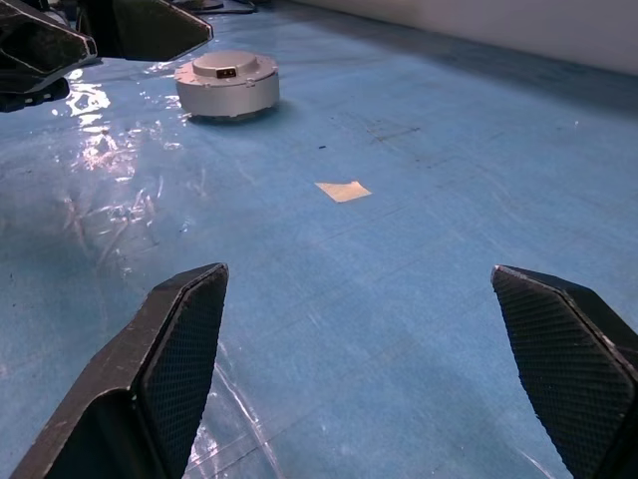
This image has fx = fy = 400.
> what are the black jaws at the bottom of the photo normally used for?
they're normally used to grip and hold objects.
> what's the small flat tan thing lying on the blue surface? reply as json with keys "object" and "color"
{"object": "small piece of tape or paper", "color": "tan"}
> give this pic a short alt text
gripper jaws over a blue surface
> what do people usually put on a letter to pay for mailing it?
a postage stamp
> Is the spot at [34, 26] or the point @ [228, 84] the nearer one?
the spot at [34, 26]
